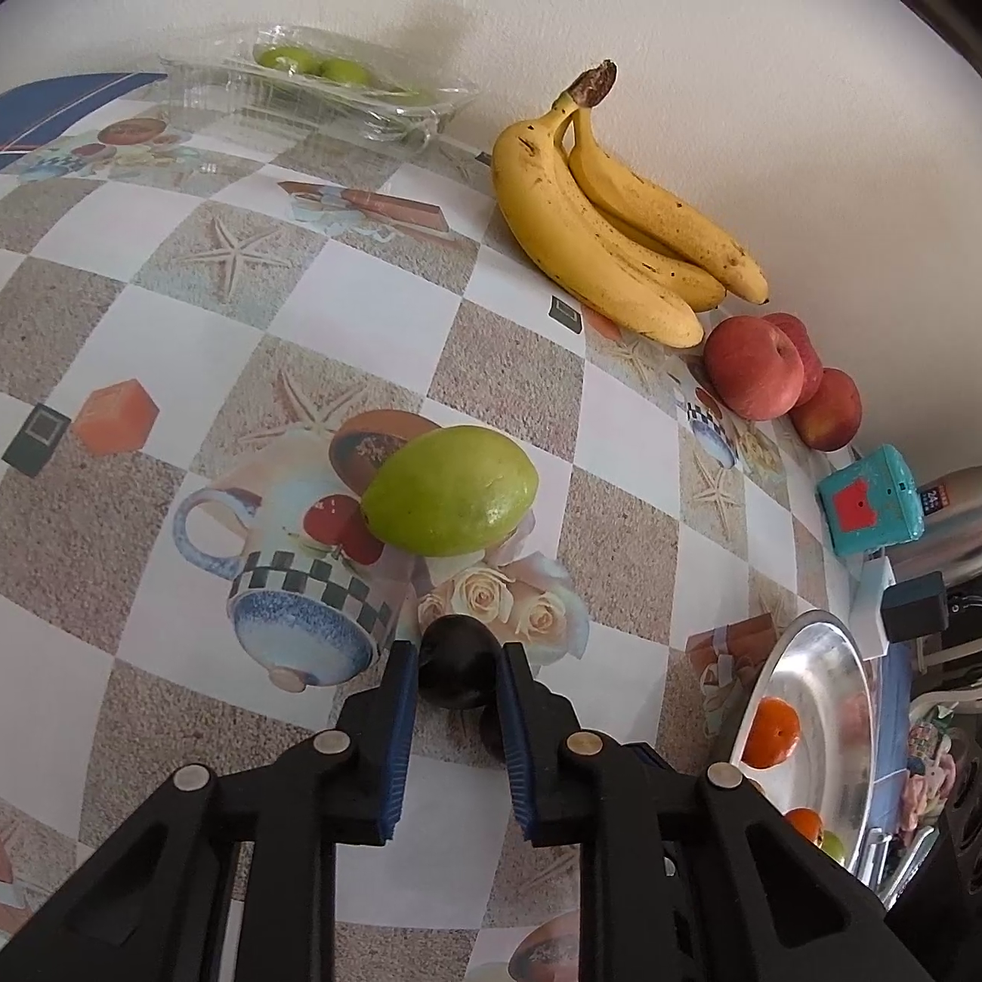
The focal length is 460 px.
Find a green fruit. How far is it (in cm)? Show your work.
Location: (458, 489)
Endpoints: (369, 528), (528, 458)
Size in pixels = √((528 − 369)² + (528 − 458)²) = 174 px
Physical size ≈ 5.2 cm
Distance from the camera = focal length × physical size ÷ size in pixels = 460 × 5.2 ÷ 174 = 13.7 cm
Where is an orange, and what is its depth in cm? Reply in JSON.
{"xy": [773, 738], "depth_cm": 16.5}
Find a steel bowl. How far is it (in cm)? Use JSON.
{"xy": [814, 666], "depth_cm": 22.4}
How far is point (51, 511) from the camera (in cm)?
10.6
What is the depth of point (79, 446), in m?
0.115
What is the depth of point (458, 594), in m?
0.155
